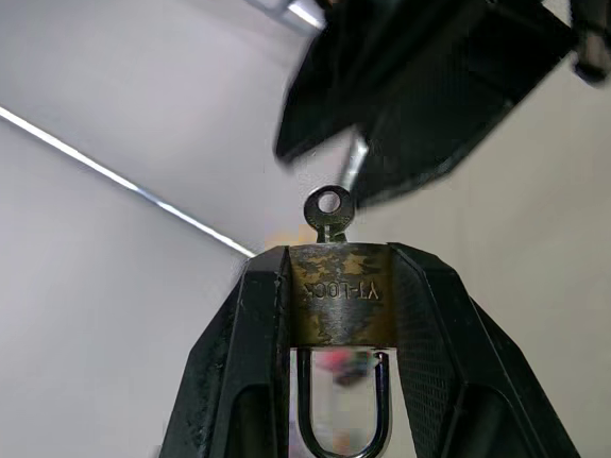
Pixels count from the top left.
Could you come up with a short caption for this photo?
A worn padlock with a key in it is held between black gripper jaws.
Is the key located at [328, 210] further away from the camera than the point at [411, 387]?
Yes
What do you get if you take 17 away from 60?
43
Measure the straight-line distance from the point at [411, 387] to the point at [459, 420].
1.7 cm
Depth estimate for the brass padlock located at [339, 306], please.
9.5 cm
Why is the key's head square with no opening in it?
The key's head is actually rounded and has a hole through it.
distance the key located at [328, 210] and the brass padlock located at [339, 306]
2.4 cm
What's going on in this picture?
Black gripper fingers hold a worn brass-coloured padlock upside down with a key sticking out of its top, while another dark gripper-like shape hovers above against a pale, blurry background.
